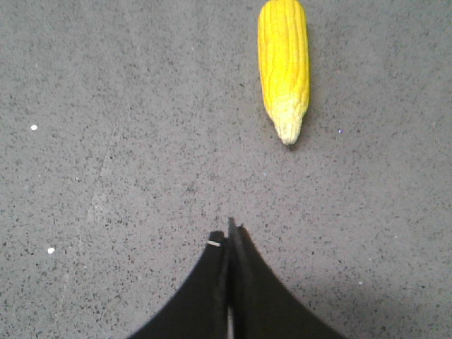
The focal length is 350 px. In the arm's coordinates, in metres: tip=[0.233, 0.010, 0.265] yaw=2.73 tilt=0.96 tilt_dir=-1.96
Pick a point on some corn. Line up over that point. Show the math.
Corn: at (284, 63)
Spot straight below the gripper: (243, 331)
Error right in the image ~ 0.049 m
Error up in the image ~ 0.218 m
Image right, in the arm's axes = (cos(yaw), sin(yaw)) = (cos(2.73), sin(2.73)) = (-0.916, 0.400)
Image up, in the arm's axes = (-sin(yaw), cos(yaw)) = (-0.400, -0.916)
Move = error right * image right + error up * image up = 0.049 * (-0.916, 0.400) + 0.218 * (-0.400, -0.916) = (-0.132, -0.180) m
New position = tip + move = (0.233, 0.010) + (-0.132, -0.180) = (0.101, -0.170) m
Length of the move = sqrt((-0.132)**2 + (-0.180)**2) = 0.223 m
Lined up before moving (within 0.02 m)? 0.223 >= 0.02, so no
